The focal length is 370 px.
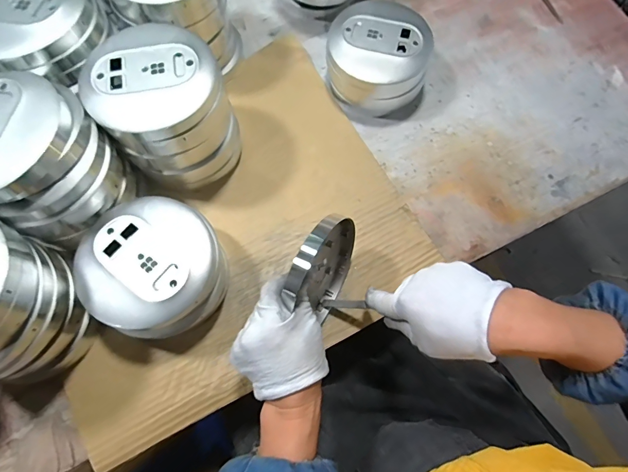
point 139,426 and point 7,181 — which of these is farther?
point 139,426

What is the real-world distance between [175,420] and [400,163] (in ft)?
1.359

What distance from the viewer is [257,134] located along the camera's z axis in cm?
50.6

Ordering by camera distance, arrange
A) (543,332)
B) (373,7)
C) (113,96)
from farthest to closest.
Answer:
(373,7), (113,96), (543,332)

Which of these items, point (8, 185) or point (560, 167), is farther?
point (560, 167)

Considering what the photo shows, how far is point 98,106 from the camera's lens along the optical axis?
1.169ft

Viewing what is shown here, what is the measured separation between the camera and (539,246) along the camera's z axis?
1.195 meters

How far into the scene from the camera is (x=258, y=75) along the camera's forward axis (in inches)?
20.93

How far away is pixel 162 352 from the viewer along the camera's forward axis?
41.6cm

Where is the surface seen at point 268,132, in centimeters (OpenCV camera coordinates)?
(-6.2, -14.2, 50.8)

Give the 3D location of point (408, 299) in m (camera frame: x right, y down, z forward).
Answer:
(0.080, 0.054, 0.311)

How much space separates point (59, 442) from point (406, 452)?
0.361m

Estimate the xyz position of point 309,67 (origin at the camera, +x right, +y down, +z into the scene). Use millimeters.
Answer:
(-7, -249, 544)

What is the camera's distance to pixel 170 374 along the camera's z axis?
41.2cm

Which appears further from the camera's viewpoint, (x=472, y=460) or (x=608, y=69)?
(x=608, y=69)

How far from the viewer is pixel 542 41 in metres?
0.583

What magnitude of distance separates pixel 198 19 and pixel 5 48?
0.205m

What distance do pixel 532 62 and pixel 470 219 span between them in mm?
290

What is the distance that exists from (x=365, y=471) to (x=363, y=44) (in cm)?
50.1

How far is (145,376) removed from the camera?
40.8 centimetres

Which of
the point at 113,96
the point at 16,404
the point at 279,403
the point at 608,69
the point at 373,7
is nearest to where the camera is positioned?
the point at 279,403

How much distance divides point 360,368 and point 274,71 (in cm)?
44.1

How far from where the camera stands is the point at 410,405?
44.0cm
